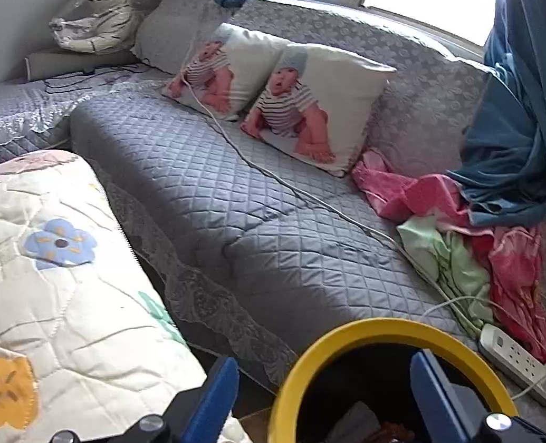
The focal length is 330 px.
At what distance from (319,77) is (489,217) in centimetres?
61.5

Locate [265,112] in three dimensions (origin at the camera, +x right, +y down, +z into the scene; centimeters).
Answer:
(-3.2, -33.9, 96.7)

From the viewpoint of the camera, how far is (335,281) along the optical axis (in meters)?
0.503

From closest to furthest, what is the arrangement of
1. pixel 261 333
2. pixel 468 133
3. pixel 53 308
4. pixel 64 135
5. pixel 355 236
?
pixel 53 308, pixel 261 333, pixel 355 236, pixel 468 133, pixel 64 135

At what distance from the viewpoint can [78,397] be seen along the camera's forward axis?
6.47 inches

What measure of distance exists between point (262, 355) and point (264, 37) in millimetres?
1071

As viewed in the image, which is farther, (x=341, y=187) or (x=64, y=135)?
(x=64, y=135)

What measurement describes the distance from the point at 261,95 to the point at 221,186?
18.99 inches

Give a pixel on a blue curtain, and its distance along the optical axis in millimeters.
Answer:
[525,140], 611 millimeters

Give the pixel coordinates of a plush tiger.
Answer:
(99, 19)

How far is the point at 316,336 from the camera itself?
471 millimetres

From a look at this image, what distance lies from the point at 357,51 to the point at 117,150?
811 millimetres

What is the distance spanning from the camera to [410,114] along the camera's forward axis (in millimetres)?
888

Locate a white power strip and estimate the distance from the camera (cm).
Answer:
[516, 361], 39.5 cm

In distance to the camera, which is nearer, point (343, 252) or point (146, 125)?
point (343, 252)

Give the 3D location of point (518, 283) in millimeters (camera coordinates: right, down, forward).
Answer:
(476, 105, 494)

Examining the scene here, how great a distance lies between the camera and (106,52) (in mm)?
1562

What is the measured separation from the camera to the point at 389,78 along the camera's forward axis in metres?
0.842

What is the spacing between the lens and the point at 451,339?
30.7cm

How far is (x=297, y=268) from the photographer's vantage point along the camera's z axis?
519mm
